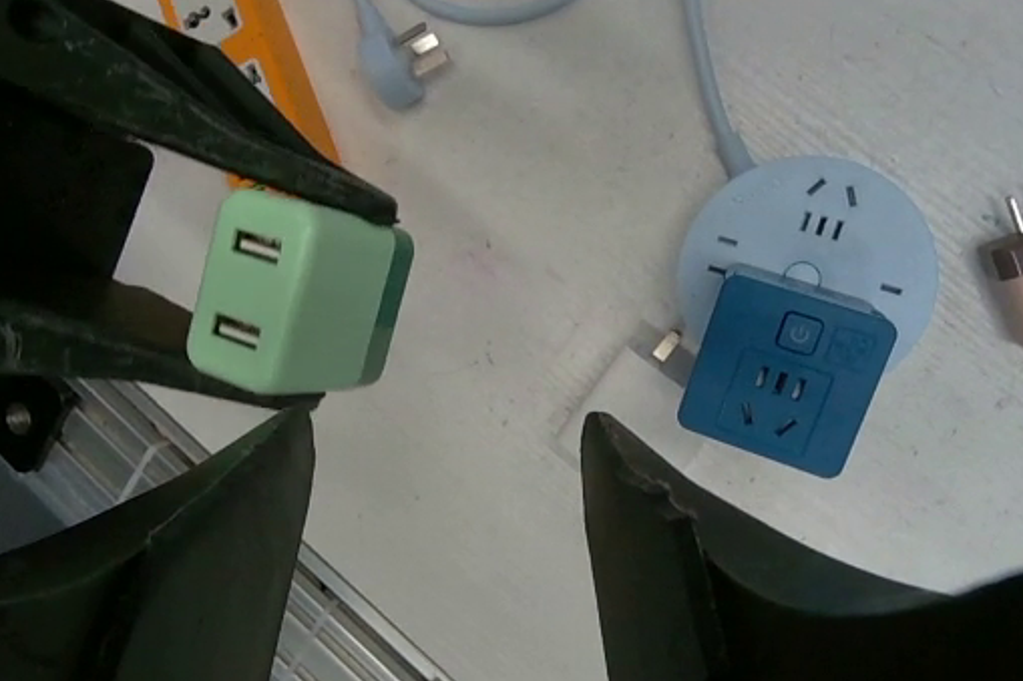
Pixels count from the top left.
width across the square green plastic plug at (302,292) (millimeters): 47
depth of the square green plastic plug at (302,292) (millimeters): 160
